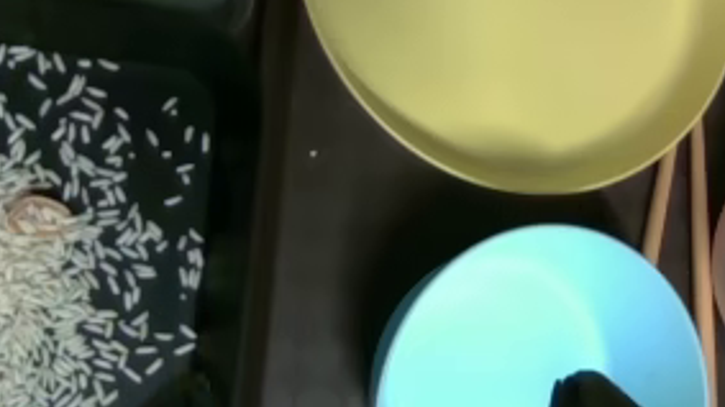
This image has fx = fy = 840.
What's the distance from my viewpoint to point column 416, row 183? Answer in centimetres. 30.8 centimetres
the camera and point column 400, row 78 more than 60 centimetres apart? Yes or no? no
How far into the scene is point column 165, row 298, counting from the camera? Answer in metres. 0.284 metres
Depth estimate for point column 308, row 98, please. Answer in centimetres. 29.6 centimetres
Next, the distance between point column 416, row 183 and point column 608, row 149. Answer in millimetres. 78 millimetres
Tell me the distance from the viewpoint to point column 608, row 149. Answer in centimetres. 32.2 centimetres
